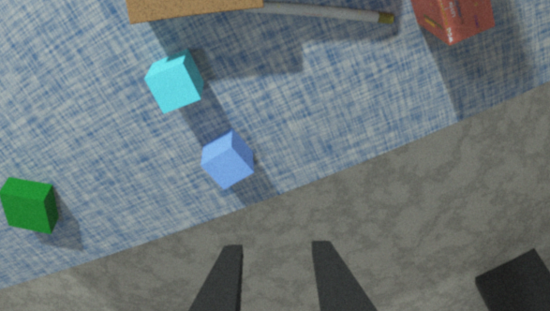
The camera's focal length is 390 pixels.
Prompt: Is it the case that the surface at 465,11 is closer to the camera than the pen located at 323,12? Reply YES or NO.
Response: YES

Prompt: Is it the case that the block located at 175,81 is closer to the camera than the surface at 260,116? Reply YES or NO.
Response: YES

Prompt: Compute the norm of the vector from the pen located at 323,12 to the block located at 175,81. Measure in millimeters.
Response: 126 mm

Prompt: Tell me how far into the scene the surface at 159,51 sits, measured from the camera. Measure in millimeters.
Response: 302 mm

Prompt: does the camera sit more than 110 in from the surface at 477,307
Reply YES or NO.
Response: NO

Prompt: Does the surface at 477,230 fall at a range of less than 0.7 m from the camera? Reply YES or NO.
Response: NO

